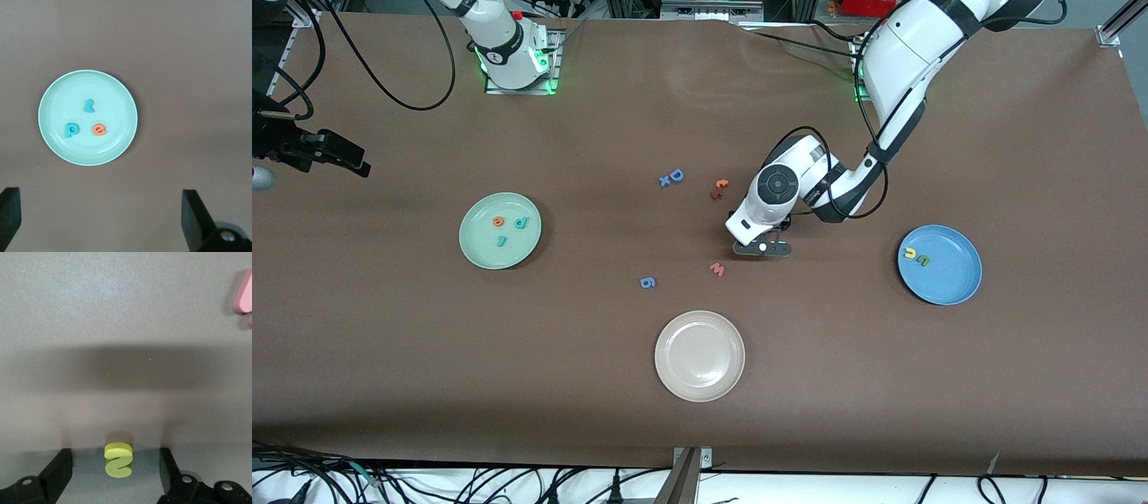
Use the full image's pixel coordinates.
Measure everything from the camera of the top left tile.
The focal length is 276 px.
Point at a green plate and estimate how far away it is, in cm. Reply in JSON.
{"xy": [59, 136], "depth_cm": 57.5}
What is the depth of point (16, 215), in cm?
14.6
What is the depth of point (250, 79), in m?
0.56
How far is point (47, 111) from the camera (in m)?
0.56
